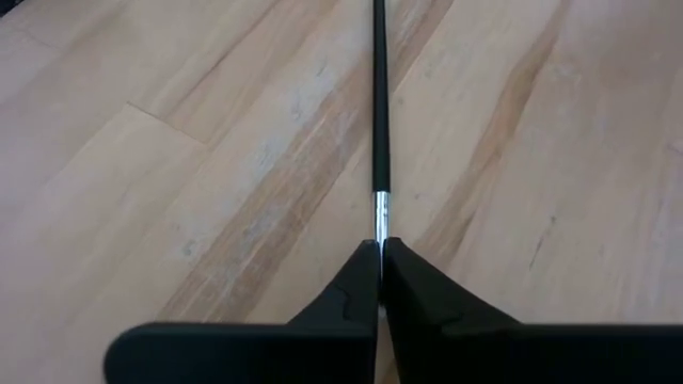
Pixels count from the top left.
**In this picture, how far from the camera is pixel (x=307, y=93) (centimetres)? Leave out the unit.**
9.7

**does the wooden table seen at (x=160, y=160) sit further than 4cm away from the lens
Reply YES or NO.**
YES.

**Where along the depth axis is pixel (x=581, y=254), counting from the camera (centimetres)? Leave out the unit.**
8.3

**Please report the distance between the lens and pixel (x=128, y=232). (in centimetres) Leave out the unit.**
8.8

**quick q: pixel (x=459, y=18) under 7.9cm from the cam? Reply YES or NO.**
NO.

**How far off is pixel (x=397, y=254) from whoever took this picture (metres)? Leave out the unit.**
0.085

